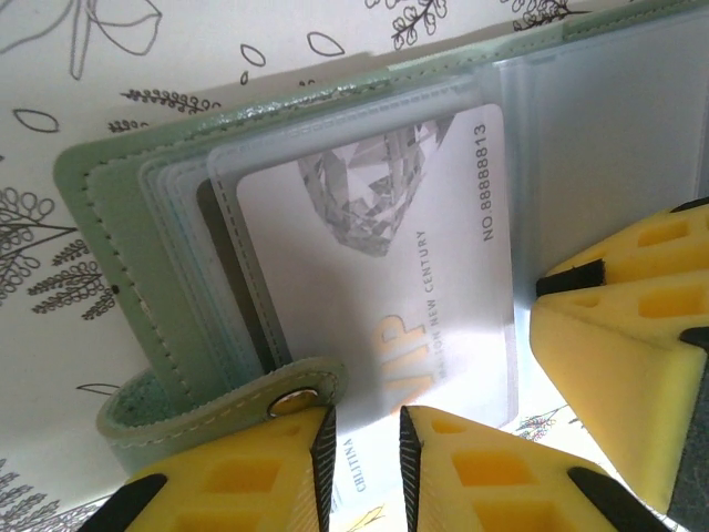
> Is the snap strap near x=223, y=405 within a radius of 1.8 cm around the gripper fingertips?
no
> What tool-frame translation puts the tip on the silver credit card near x=377, y=254? Answer in a sentence.
Along the gripper's own axes, the silver credit card near x=377, y=254 is offset from the fingertips by 0.2 cm to the right, 3.7 cm up and 0.8 cm forward.
